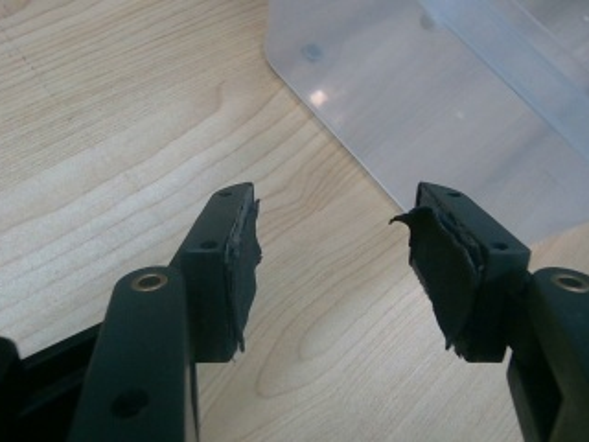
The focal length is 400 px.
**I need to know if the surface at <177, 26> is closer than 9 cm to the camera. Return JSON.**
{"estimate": false}

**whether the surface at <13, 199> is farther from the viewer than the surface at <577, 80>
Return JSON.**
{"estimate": true}

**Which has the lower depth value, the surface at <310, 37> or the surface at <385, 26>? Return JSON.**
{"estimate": "surface at <385, 26>"}

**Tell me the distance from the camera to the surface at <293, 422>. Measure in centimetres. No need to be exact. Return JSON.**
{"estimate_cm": 15}

